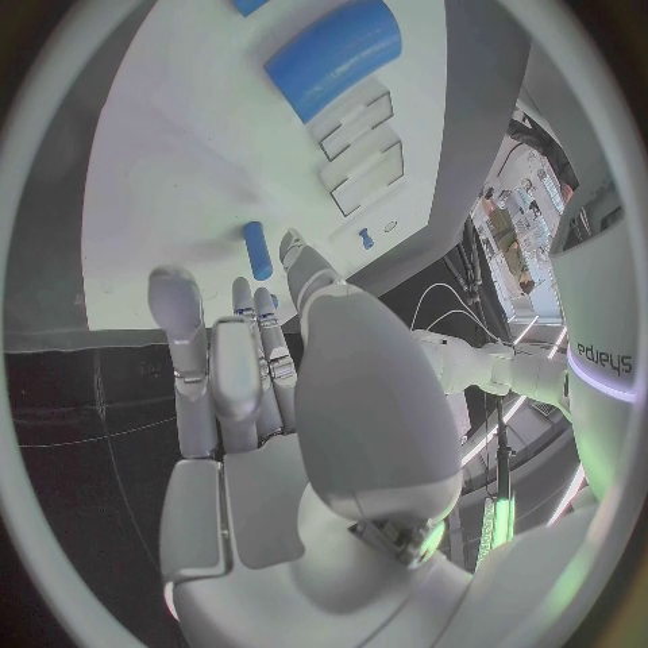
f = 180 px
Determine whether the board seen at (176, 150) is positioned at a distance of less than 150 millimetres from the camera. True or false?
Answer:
True
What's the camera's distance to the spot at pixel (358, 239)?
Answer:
245 millimetres
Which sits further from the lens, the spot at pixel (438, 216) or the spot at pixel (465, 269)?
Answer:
The spot at pixel (465, 269)
